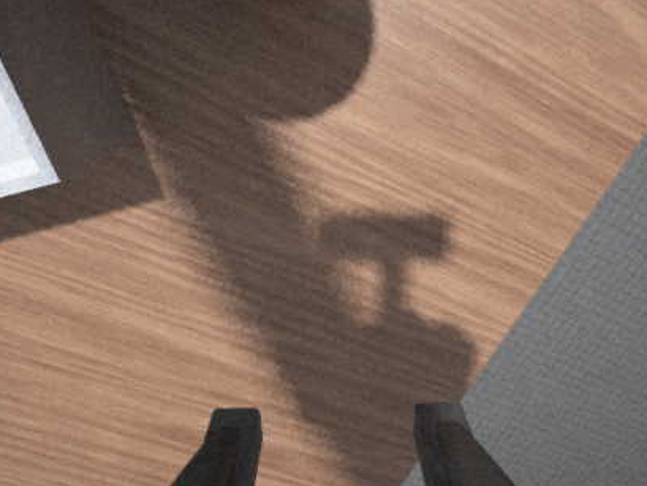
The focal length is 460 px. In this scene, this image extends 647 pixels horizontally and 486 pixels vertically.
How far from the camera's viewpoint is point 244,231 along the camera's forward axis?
0.774 feet

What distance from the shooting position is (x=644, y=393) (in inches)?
59.12

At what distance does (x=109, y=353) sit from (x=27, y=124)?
0.512 feet

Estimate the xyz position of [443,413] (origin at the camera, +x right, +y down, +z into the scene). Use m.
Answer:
(0.026, 0.036, 0.099)

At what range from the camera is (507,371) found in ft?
4.710

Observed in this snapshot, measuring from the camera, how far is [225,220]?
0.233 meters

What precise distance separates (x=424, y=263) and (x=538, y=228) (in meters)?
0.063

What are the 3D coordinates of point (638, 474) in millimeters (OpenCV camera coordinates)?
(1126, 825, 1646)

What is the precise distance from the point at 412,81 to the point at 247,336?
0.160 m

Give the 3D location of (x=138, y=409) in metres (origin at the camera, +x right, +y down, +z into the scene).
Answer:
(-0.107, 0.096, 0.276)

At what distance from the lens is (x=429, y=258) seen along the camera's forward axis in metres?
0.247

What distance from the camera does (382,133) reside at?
0.721ft

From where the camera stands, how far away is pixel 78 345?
257mm

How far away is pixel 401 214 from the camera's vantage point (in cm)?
23.6

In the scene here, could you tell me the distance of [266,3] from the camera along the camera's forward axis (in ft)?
0.642
